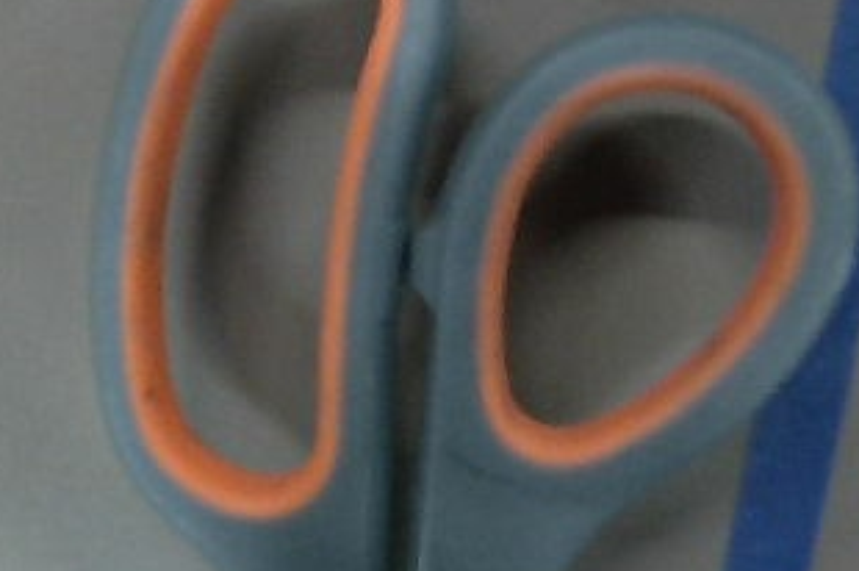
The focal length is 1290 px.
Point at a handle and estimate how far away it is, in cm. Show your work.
Position in the image: (295, 539)
Edge pixels: (95, 324), (393, 354)
Size in pixels = √((393 - 95)² + (354 - 324)²) = 300 px
Actual size ≈ 3.6 cm
Depth = focal length × actual size / size in pixels = 1290 × 3.6 / 300 = 15.5 cm
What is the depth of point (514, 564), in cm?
14.7
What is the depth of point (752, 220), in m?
0.150
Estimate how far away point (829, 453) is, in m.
0.152
